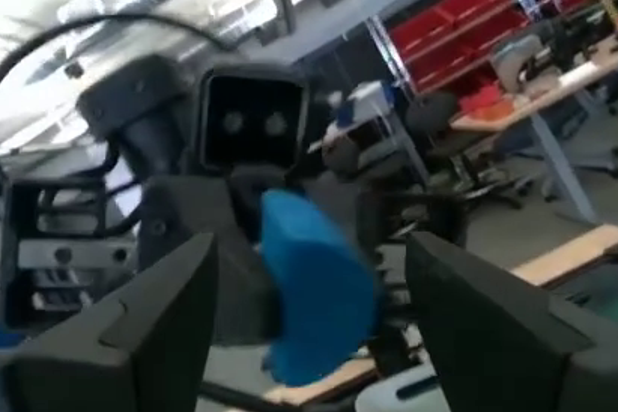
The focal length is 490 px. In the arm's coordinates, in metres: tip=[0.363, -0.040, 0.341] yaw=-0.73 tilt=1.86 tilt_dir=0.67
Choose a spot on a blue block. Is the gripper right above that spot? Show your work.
Blue block: pixel (310, 277)
Going straight down, the gripper lands at: (313, 256)
Offset right in the image ≈ -0.003 m
Offset up in the image ≈ 0.000 m
Image right, in the arm's axes = (cos(yaw), sin(yaw)) = (cos(-0.73), sin(-0.73)) = (0.745, -0.667)
Image up, in the arm's axes = (-sin(yaw), cos(yaw)) = (0.667, 0.745)
Move = offset right · image right + offset up · image up = -0.003 · (0.745, -0.667) + 0.000 · (0.667, 0.745) = (-0.002, 0.002) m
Goal = tip + move = (0.363, -0.040) + (-0.002, 0.002) = (0.361, -0.038) m
Distance to move = √((-0.002)² + 0.002²) = 0.003 m
Lined up (within 0.02 m)? 0.003 < 0.02, so yes
